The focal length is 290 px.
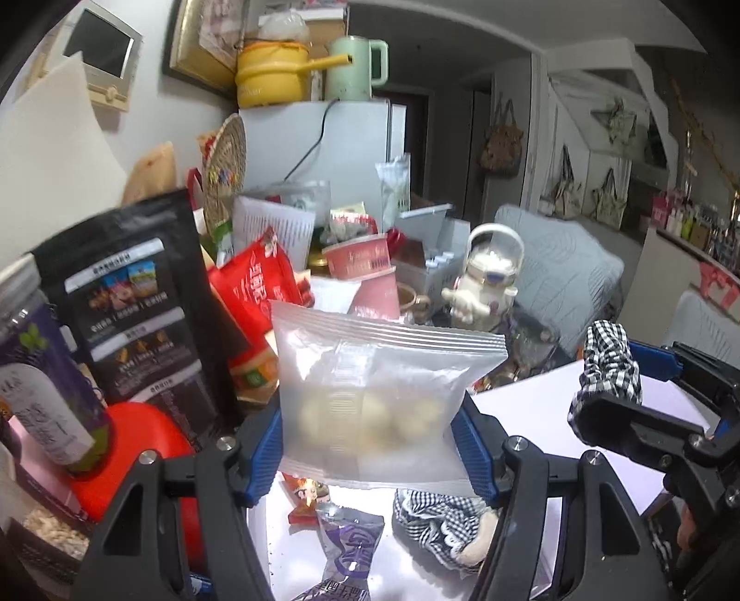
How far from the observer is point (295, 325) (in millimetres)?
102

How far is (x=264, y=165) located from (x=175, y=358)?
741 millimetres

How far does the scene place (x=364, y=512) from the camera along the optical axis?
8.38 inches

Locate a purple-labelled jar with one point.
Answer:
(44, 370)

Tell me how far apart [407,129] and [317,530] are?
3931 mm

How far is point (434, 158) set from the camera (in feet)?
10.49

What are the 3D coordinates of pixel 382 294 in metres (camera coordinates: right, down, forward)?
(0.017, -0.021, 0.337)

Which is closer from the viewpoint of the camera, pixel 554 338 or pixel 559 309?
pixel 554 338

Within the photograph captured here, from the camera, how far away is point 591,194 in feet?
5.25

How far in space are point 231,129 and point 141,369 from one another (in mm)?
416

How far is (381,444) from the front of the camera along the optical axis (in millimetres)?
96

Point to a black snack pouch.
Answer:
[134,301]

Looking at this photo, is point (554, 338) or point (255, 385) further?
point (554, 338)

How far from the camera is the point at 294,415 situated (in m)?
0.09

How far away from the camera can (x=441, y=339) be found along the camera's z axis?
0.10 metres

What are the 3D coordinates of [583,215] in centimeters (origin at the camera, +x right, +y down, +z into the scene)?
(170.1, -76.8, 167.3)

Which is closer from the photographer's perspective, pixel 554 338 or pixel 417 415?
pixel 417 415

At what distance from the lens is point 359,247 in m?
0.33

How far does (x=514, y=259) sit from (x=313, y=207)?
1.068ft
